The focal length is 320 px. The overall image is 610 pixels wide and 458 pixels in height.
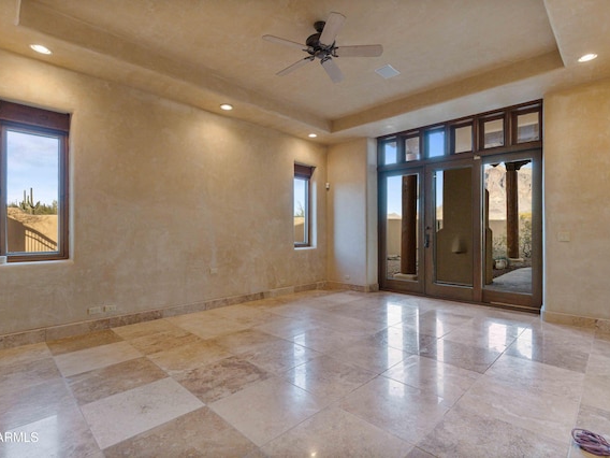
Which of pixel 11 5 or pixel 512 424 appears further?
pixel 11 5

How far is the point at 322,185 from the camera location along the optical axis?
6991 millimetres

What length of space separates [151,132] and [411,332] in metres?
4.32

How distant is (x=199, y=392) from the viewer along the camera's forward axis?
2.45 m

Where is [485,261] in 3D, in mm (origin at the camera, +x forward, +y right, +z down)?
(5408, 3053, 552)

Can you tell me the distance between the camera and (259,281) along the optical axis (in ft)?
18.9

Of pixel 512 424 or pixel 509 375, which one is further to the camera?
pixel 509 375

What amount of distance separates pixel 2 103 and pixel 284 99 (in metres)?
3.49

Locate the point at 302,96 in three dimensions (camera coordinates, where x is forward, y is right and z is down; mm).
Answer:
(5098, -42, -2106)

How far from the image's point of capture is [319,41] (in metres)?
3.27

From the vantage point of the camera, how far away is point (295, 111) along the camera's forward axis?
5543 mm

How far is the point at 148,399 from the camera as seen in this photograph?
236 centimetres

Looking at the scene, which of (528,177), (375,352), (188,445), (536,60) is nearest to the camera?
(188,445)

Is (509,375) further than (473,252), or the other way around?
(473,252)

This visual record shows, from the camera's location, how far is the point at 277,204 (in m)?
6.07

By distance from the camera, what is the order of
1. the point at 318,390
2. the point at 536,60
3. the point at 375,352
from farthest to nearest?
the point at 536,60 > the point at 375,352 > the point at 318,390

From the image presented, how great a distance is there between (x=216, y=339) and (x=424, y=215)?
169 inches

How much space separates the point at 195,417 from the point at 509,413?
2.11 metres

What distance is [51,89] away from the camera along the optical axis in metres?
3.66

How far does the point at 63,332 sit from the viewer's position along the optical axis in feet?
12.2

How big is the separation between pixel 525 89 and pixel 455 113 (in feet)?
3.40

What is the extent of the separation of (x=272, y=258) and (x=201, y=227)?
1519mm

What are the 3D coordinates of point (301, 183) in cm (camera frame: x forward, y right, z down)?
(681, -8, -97)
